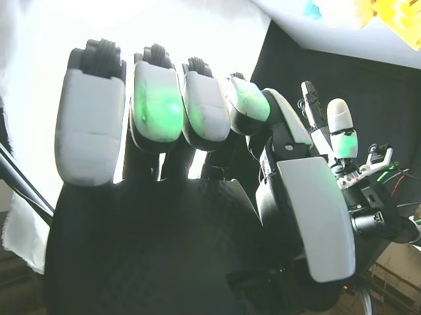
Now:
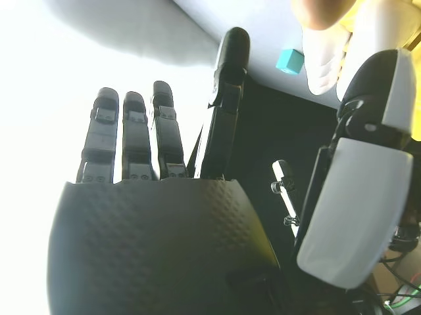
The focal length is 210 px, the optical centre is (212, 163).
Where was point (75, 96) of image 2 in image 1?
[162, 42]
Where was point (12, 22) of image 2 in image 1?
out of view
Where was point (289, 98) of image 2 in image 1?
[326, 57]
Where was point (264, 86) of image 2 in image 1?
[303, 49]
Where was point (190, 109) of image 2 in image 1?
[237, 62]
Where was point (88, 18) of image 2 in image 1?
out of view
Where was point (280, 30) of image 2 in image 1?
out of view
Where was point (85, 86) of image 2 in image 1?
[168, 35]
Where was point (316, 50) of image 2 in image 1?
out of view
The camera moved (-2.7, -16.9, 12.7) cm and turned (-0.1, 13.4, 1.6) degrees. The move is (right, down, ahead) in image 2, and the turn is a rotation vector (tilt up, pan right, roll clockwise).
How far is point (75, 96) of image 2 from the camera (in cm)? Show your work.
Same point in image 1: (162, 42)
Lens distortion: too large to triangulate
Estimated depth ~ 28.0 cm
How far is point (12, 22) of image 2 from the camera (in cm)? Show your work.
Same point in image 1: out of view, so can't triangulate
Estimated depth ~ 20.4 cm
